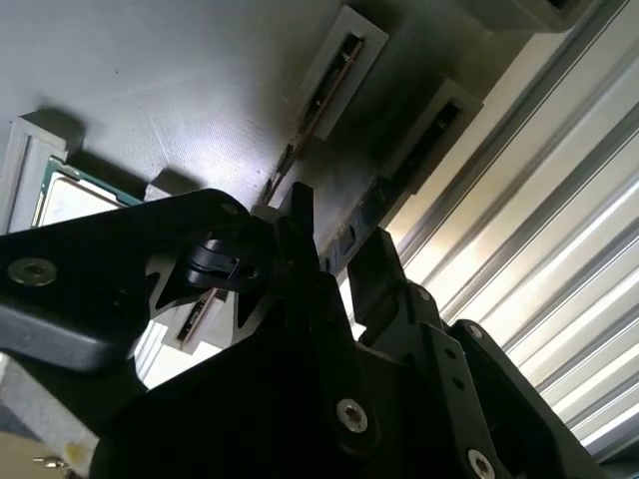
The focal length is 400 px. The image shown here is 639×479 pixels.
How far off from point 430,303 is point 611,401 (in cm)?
19.0

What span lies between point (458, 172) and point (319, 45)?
7.4 centimetres

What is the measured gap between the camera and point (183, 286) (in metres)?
0.096

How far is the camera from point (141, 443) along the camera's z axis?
5.4 centimetres

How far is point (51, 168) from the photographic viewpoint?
0.140 m

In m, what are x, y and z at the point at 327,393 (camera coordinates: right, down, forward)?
(0.001, 0.025, 0.064)

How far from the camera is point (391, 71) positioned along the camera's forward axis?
135 mm

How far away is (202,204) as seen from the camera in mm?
103

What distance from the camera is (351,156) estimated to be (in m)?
0.149

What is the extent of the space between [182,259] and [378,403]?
55 millimetres

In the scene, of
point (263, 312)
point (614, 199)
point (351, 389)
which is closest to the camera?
point (351, 389)

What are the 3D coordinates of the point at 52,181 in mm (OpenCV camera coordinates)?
(-96, -21, 141)

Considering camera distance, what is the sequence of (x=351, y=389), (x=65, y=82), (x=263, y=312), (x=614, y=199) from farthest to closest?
(x=614, y=199), (x=65, y=82), (x=263, y=312), (x=351, y=389)

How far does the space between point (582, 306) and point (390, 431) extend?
16.9 centimetres

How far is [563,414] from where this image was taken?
230mm

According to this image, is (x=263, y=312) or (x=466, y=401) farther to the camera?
(x=263, y=312)

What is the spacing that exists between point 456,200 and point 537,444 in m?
0.104

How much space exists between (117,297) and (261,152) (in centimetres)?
9.0

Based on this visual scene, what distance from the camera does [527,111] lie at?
0.483 ft

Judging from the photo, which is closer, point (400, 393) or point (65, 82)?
point (400, 393)

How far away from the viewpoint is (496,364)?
0.317ft

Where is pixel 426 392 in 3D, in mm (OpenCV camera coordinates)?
(22, 31, 80)
